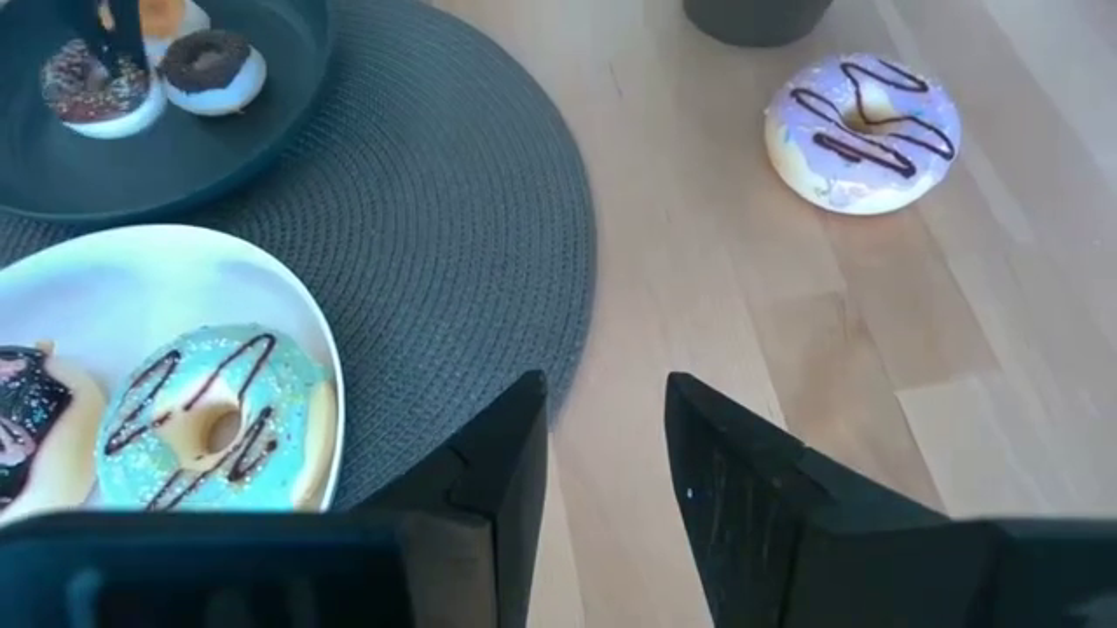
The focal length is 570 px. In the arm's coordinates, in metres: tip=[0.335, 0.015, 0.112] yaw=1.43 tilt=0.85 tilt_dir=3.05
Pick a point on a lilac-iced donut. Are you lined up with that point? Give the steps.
Lilac-iced donut: pixel (863, 128)
Going straight down, the gripper lands at: (604, 511)
Gap right in the image ≈ 0.123 m
Gap up in the image ≈ 0.161 m
Image right, in the arm's axes = (cos(yaw), sin(yaw)) = (cos(1.43), sin(1.43)) = (0.140, 0.990)
Image up, in the arm's axes = (-sin(yaw), cos(yaw)) = (-0.990, 0.140)
Move = gap right × image right + gap up × image up = 0.123 × (0.140, 0.990) + 0.161 × (-0.990, 0.140) = (-0.142, 0.144) m
New position = tip + move = (0.335, 0.015) + (-0.142, 0.144) = (0.193, 0.159) m
Length of the move = √((-0.142)² + 0.144²) = 0.202 m
Lined up (within 0.02 m)? 0.202 ≥ 0.02, so no
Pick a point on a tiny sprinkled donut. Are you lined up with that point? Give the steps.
Tiny sprinkled donut: pixel (234, 368)
Going straight down, the gripper lands at: (604, 511)
Gap right in the image ≈ -0.137 m
Gap up in the image ≈ 0.045 m
Image right, in the arm's axes = (cos(yaw), sin(yaw)) = (cos(1.43), sin(1.43)) = (0.140, 0.990)
Image up, in the arm's axes = (-sin(yaw), cos(yaw)) = (-0.990, 0.140)
Move = gap right × image right + gap up × image up = -0.137 × (0.140, 0.990) + 0.045 × (-0.990, 0.140) = (-0.064, -0.129) m
New position = tip + move = (0.335, 0.015) + (-0.064, -0.129) = (0.271, -0.114) m
Length of the move = √((-0.064)² + (-0.129)²) = 0.144 m
Lined up (within 0.02 m)? 0.144 ≥ 0.02, so no
